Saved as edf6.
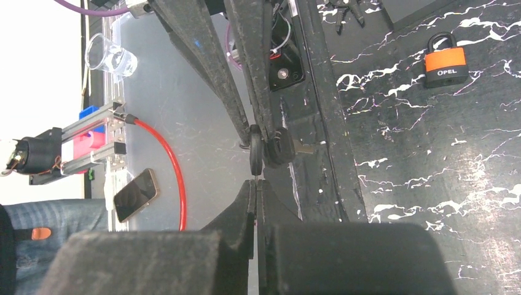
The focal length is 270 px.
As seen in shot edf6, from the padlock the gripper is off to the left.
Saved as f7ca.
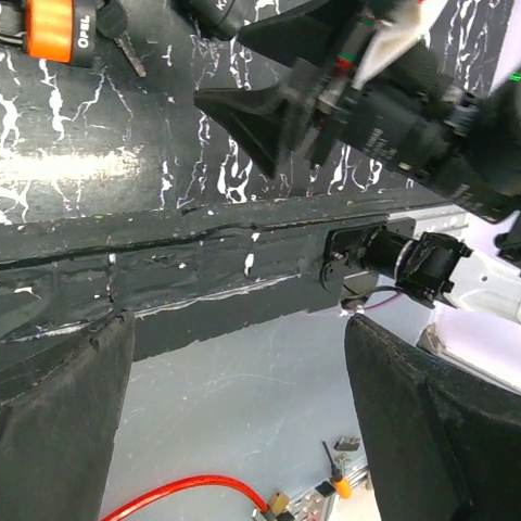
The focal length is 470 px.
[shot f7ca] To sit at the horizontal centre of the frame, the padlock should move right.
